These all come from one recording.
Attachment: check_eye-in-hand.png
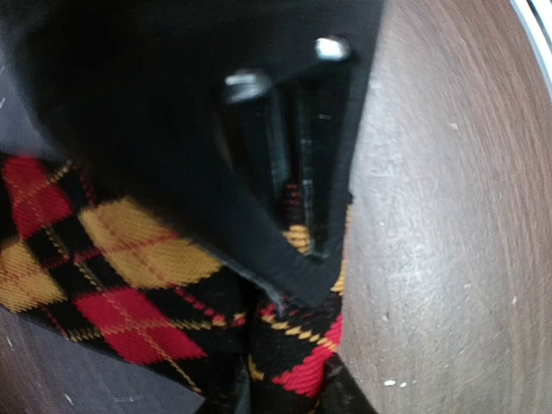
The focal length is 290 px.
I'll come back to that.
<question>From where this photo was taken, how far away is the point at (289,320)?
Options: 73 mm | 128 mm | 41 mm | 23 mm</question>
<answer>73 mm</answer>
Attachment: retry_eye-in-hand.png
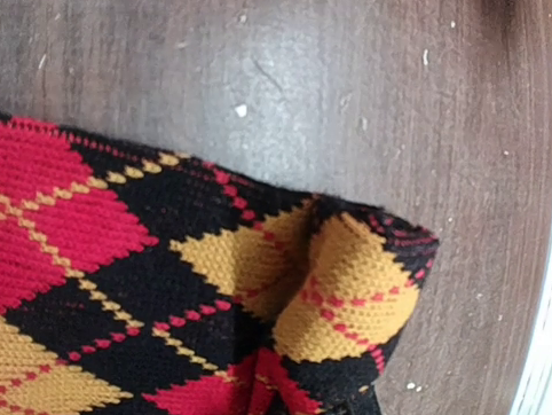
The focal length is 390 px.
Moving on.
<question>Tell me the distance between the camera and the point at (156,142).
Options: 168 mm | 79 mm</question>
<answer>79 mm</answer>
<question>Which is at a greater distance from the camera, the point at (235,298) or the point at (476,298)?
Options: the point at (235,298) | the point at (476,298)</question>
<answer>the point at (476,298)</answer>
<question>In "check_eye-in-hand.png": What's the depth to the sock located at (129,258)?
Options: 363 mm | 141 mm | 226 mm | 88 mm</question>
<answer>88 mm</answer>
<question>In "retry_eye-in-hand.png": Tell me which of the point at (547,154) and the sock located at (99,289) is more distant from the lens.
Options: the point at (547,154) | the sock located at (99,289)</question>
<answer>the point at (547,154)</answer>
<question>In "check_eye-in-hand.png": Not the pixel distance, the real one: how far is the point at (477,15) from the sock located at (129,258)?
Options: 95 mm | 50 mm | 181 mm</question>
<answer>181 mm</answer>
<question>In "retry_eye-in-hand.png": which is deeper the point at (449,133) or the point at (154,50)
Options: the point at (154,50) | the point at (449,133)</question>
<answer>the point at (449,133)</answer>
